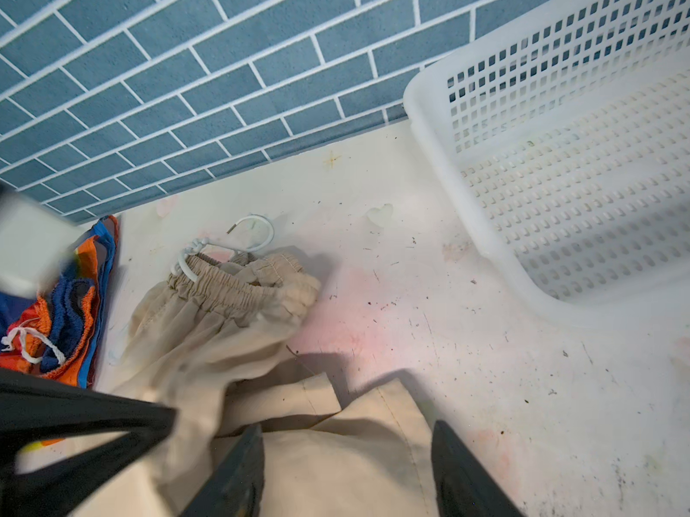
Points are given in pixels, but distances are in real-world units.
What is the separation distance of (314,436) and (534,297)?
19.7cm

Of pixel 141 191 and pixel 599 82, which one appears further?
pixel 141 191

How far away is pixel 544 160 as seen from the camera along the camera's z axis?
0.33 meters

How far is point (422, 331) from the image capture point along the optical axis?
287 millimetres

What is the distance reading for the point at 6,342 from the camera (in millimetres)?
435

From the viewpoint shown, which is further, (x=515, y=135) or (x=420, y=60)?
(x=420, y=60)

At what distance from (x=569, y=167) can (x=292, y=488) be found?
396 mm

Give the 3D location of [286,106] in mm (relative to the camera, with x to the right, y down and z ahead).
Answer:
(-88, -217, 449)

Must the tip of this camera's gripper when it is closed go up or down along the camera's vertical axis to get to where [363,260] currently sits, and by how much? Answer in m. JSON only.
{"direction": "up", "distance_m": 0.050}

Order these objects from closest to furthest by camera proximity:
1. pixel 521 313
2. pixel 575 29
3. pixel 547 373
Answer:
pixel 547 373 < pixel 521 313 < pixel 575 29

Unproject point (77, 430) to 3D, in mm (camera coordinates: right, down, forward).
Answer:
(-95, 57, 100)

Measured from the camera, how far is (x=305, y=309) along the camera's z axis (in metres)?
0.31

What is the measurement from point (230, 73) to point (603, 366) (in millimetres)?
516

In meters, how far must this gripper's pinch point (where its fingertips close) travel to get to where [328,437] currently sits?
0.17

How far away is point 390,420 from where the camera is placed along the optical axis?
24.2 cm

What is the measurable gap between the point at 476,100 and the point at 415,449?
1.072 ft

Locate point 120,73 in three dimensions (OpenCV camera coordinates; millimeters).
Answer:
(-312, -239, 406)

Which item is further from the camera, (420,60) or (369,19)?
(420,60)

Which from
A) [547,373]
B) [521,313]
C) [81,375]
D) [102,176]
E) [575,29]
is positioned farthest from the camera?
[102,176]

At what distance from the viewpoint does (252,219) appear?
44.8 cm

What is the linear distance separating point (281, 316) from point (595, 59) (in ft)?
1.35

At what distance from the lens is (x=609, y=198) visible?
0.29m

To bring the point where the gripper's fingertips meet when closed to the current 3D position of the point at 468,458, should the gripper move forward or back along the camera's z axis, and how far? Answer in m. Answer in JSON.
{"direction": "back", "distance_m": 0.018}

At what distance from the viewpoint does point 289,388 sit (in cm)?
26.4

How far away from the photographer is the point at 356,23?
363 mm

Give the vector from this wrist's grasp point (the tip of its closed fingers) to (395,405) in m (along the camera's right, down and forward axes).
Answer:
(0.045, 0.064, 0.152)

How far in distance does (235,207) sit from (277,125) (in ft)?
0.47
